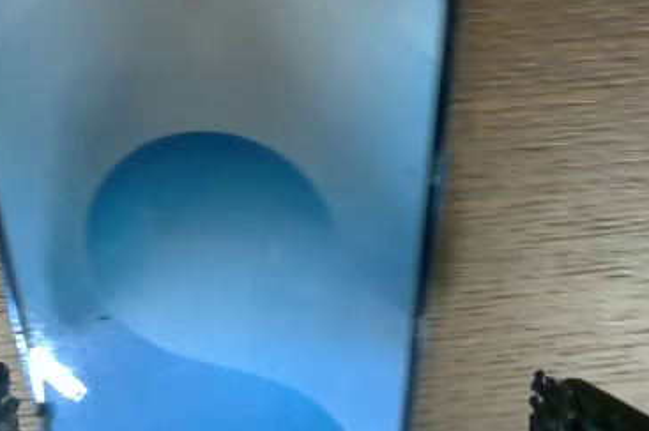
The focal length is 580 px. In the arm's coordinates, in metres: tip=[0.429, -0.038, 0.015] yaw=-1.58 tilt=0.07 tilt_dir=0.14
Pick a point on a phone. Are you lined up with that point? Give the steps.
Phone: pixel (204, 76)
Going straight down, the gripper lands at: (282, 348)
Gap right in the image ≈ -0.012 m
Gap up in the image ≈ 0.051 m
Image right, in the arm's axes = (cos(yaw), sin(yaw)) = (cos(-1.58), sin(-1.58)) = (-0.009, -1.000)
Image up, in the arm's axes = (-sin(yaw), cos(yaw)) = (1.000, -0.009)
Move = gap right · image right + gap up · image up = -0.012 · (-0.009, -1.000) + 0.051 · (1.000, -0.009) = (0.051, 0.012) m
Goal = tip + move = (0.429, -0.038) + (0.051, 0.012) = (0.480, -0.026) m
Length of the move = √(0.051² + 0.012²) = 0.052 m
Lined up (within 0.02 m)? 0.052 ≥ 0.02, so no
